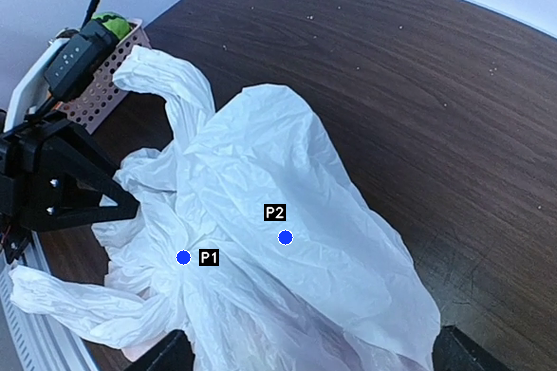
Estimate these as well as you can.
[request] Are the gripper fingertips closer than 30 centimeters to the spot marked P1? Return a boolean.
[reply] True
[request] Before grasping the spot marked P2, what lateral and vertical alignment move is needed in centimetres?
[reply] 1.2 centimeters left and 0.5 centimeters up.
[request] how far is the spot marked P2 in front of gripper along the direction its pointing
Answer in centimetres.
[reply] Looks like 5.8 centimeters.
